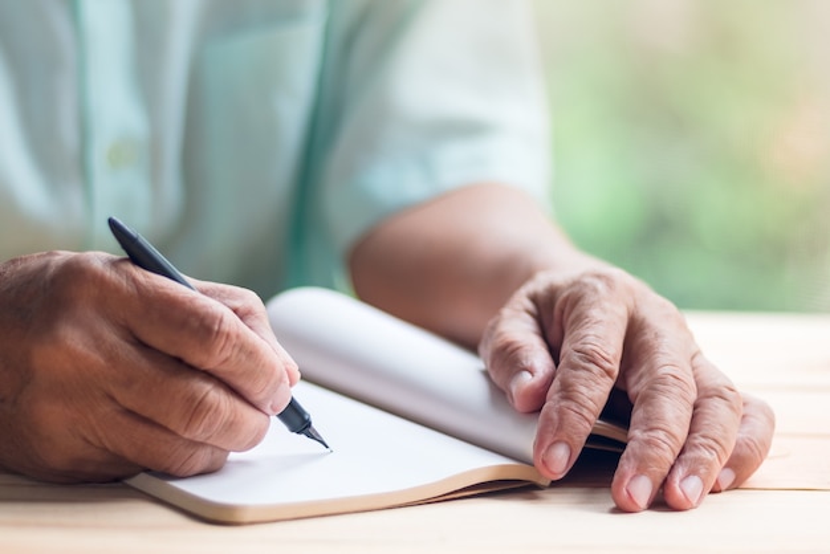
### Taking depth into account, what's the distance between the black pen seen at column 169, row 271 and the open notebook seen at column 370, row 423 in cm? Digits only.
12.2

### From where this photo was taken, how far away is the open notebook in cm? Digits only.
71.4

